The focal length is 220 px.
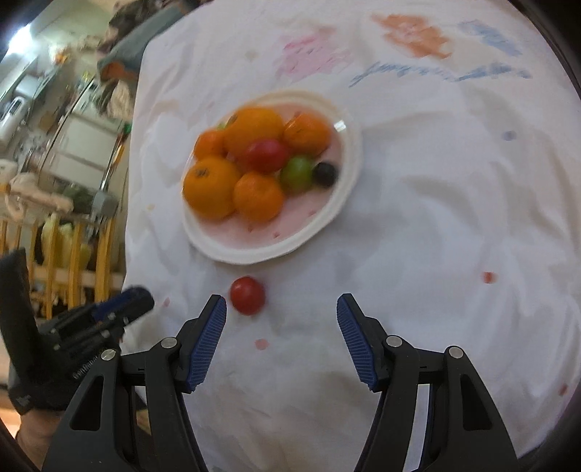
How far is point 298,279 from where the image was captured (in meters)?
0.18

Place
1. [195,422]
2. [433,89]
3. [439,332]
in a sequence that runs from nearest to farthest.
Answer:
[439,332]
[433,89]
[195,422]

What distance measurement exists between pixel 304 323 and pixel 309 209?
95mm

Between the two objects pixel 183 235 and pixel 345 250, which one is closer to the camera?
pixel 345 250

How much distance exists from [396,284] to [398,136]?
124 mm

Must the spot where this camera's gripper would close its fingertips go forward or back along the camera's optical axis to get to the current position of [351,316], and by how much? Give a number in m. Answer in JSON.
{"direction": "back", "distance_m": 0.035}

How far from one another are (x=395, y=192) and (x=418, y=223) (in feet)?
0.10

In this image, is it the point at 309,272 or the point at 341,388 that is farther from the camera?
the point at 309,272

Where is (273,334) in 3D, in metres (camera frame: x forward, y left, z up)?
(0.179, 0.007, -0.078)

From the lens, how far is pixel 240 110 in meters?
0.19

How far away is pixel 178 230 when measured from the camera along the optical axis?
240mm

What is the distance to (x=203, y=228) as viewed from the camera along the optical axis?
221 mm

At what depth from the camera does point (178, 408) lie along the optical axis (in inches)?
1.80

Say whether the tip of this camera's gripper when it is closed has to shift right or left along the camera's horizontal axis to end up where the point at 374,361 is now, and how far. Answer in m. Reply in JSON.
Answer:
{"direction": "right", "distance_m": 0.032}

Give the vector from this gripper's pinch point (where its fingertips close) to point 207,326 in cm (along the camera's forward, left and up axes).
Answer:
(-3.8, 3.4, -0.1)

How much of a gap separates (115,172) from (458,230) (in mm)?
2510

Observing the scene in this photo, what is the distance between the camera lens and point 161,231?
0.817 feet

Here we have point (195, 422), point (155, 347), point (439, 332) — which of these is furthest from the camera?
point (195, 422)

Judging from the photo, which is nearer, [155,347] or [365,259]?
[155,347]

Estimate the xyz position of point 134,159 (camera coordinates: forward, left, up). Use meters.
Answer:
(0.350, 0.291, 0.163)

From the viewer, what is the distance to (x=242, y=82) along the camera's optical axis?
0.26m

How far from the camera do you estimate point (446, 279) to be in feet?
0.40

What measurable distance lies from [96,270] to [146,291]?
4.756 ft

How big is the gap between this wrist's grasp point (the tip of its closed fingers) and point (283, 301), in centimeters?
5.6

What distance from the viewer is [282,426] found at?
0.14 meters

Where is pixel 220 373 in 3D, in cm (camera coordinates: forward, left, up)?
(18.1, 5.9, -12.5)

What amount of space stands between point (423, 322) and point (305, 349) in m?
0.09
